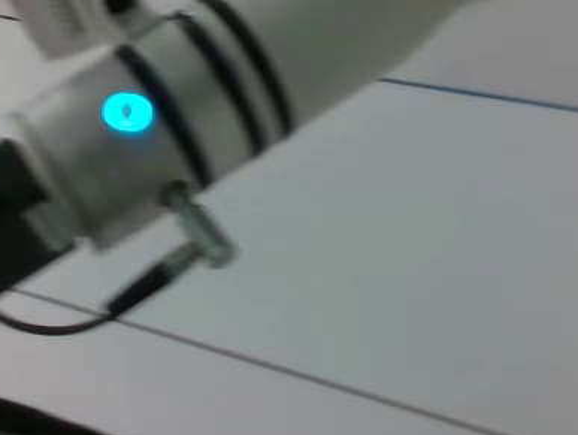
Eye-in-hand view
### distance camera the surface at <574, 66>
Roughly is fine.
The camera is 80cm from the surface at <574, 66>.

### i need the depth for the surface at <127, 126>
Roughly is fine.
The camera is 31cm from the surface at <127, 126>.

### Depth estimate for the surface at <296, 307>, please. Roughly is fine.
It's about 67cm away.

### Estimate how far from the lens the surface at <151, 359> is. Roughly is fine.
64cm or so.

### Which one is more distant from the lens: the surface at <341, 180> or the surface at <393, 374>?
That's the surface at <341, 180>.

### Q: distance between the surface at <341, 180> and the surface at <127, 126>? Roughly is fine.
47cm

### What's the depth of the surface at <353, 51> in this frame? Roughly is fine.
I'd estimate 33cm.

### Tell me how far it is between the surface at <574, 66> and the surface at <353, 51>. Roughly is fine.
~52cm

